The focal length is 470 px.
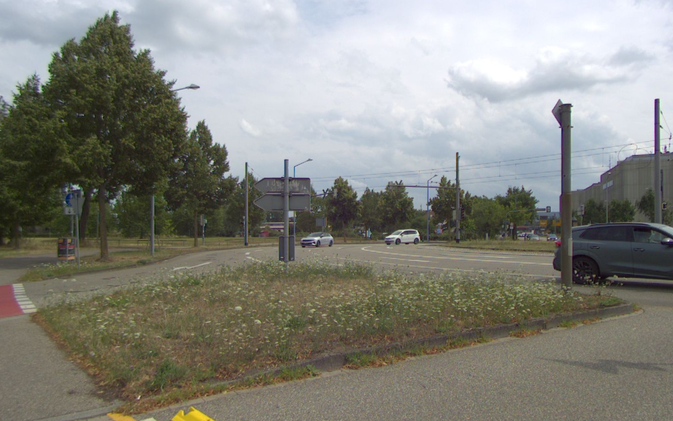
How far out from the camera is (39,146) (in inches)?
784

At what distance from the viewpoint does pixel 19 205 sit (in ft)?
98.6

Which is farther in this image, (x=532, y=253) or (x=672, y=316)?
(x=532, y=253)

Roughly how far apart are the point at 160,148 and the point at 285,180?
416 inches

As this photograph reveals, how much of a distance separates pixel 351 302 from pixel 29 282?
10965mm

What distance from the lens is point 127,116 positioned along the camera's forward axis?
72.7 ft

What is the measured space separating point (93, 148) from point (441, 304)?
58.7 feet

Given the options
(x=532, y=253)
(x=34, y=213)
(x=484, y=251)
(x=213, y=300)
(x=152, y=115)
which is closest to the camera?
(x=213, y=300)

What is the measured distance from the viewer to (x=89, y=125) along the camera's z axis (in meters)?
21.1

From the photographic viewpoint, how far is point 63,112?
22.9m

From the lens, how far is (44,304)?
8.19m

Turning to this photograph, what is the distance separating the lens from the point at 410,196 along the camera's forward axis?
241ft

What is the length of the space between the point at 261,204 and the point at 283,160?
1.47m

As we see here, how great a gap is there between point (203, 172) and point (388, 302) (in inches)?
1393

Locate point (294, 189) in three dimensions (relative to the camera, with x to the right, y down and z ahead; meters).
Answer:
(-1.33, -0.62, 14.41)

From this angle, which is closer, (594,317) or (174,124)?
(594,317)

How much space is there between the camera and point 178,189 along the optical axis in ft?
130

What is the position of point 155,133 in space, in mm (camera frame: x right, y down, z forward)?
(-8206, -3353, 20911)

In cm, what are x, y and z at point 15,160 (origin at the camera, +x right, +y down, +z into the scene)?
(-1348, -201, 1921)

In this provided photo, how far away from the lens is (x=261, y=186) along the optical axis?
14373 millimetres

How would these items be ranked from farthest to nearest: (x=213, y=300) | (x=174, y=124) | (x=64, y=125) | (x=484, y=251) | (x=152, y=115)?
(x=484, y=251) → (x=174, y=124) → (x=152, y=115) → (x=64, y=125) → (x=213, y=300)

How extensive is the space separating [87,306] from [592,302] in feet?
28.5
